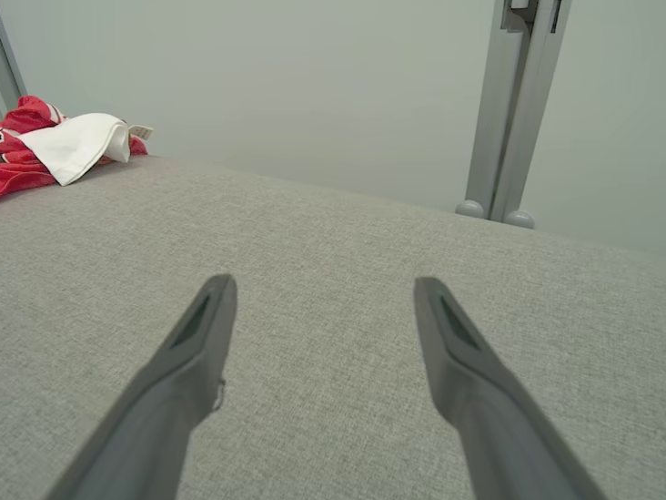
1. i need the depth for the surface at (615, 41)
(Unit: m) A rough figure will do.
Around 0.50 meters.
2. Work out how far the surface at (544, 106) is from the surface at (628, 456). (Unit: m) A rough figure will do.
Around 0.48 meters.
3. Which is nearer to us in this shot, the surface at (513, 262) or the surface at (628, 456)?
The surface at (628, 456).
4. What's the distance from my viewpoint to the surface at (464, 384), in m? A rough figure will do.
Around 0.08 meters.
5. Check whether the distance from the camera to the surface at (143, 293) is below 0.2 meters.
Nope.
